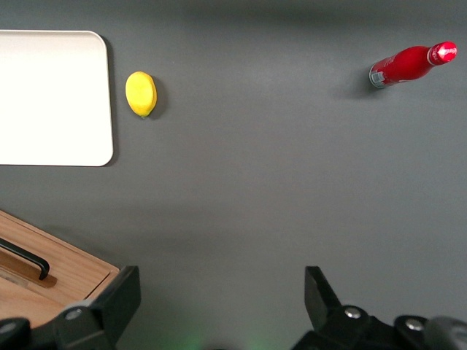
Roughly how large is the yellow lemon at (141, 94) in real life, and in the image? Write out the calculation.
Physical size ≈ 8.4 cm
Edge pixels: (141, 71), (141, 116)
Size in pixels = 116 − 71 = 45 px
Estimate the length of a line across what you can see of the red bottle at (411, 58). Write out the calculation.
Physical size ≈ 4.8 cm
Edge pixels: (408, 48), (417, 78)
Size in pixels = √((417 − 408)² + (78 − 48)²) = 31 px
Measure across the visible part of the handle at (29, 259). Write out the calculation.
Physical size ≈ 9.6 cm
Edge pixels: (6, 240), (47, 274)
Size in pixels = √((47 − 6)² + (274 − 240)²) = 53 px
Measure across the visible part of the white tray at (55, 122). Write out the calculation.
Physical size ≈ 27.2 cm
Edge pixels: (56, 31), (56, 165)
Size in pixels = 165 − 31 = 134 px
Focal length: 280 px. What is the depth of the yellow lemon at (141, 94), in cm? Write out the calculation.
Distance from the camera = focal length × physical size ÷ size in pixels = 280 × 8.4 ÷ 45 = 52.3 cm
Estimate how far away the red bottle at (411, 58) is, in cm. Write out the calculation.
Distance from the camera = focal length × physical size ÷ size in pixels = 280 × 4.8 ÷ 31 = 43.4 cm
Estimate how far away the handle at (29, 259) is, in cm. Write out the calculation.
Distance from the camera = focal length × physical size ÷ size in pixels = 280 × 9.6 ÷ 53 = 50.7 cm
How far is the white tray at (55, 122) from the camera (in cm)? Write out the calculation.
Distance from the camera = focal length × physical size ÷ size in pixels = 280 × 27.2 ÷ 134 = 56.8 cm
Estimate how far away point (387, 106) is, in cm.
57.5
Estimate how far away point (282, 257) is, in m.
0.637
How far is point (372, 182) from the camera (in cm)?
60.3
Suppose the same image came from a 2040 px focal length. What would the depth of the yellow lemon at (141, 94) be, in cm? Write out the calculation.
Distance from the camera = focal length × physical size ÷ size in pixels = 2040 × 8.4 ÷ 45 = 380.8 cm
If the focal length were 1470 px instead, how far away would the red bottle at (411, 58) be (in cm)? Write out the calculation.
Distance from the camera = focal length × physical size ÷ size in pixels = 1470 × 4.8 ÷ 31 = 227.6 cm
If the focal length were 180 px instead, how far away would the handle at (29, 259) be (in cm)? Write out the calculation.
Distance from the camera = focal length × physical size ÷ size in pixels = 180 × 9.6 ÷ 53 = 32.6 cm
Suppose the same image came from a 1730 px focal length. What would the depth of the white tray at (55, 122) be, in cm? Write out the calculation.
Distance from the camera = focal length × physical size ÷ size in pixels = 1730 × 27.2 ÷ 134 = 351.2 cm
